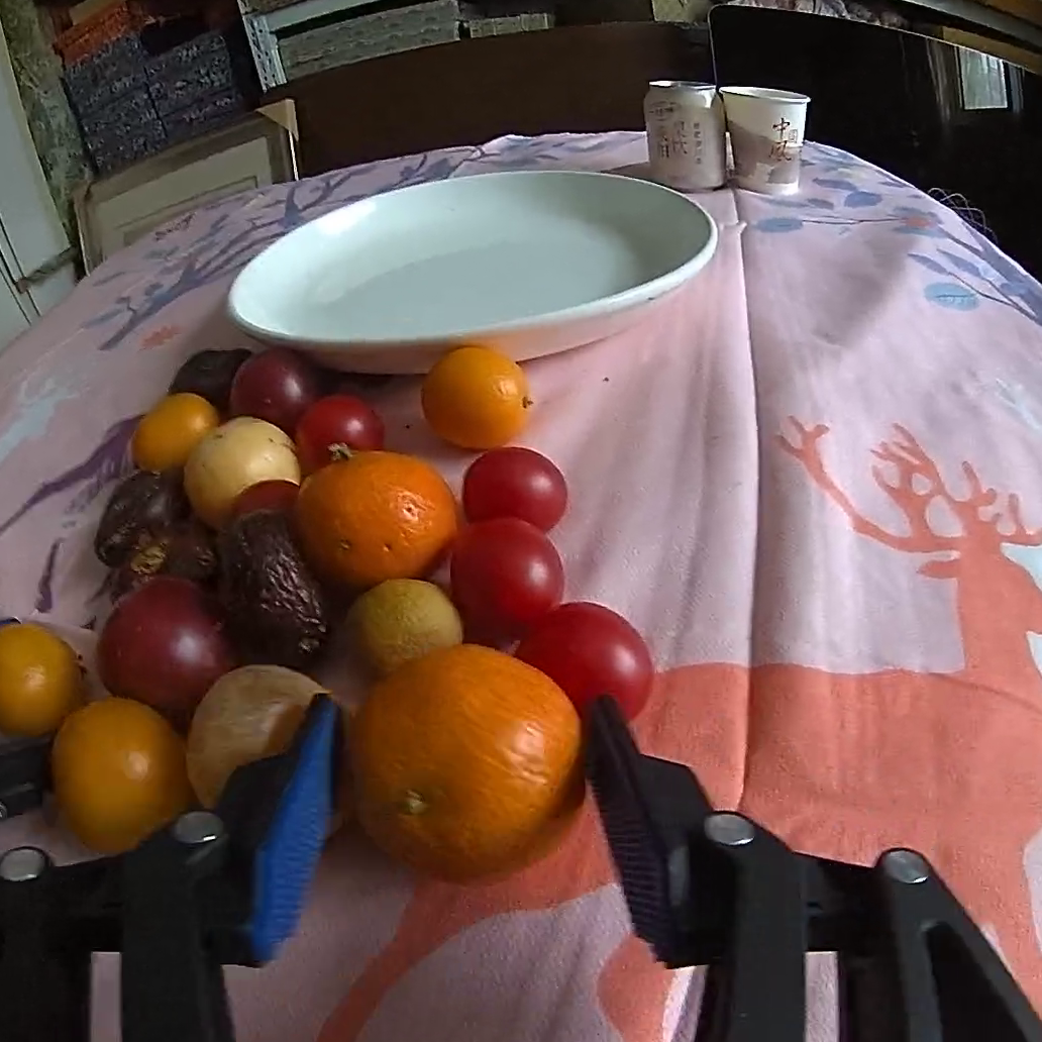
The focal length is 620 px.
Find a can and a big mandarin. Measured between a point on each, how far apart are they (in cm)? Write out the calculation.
Can: at (684, 113), depth ≈ 36.2 cm
Big mandarin: at (464, 741), depth ≈ 10.1 cm
Gap across the image ≈ 39.8 cm
Depth gap = 36.2 - 10.1 = 26.1 cm
Distance = sqrt(gap across the image^2 + depth gap^2) = sqrt(39.8^2 + 26.1^2) = 47.6 cm
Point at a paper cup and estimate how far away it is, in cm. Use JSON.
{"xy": [762, 117], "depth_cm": 33.9}
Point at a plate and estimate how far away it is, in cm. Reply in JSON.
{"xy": [526, 263], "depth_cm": 32.4}
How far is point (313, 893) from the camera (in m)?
0.121
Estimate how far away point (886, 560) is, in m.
0.152
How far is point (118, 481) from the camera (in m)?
0.261
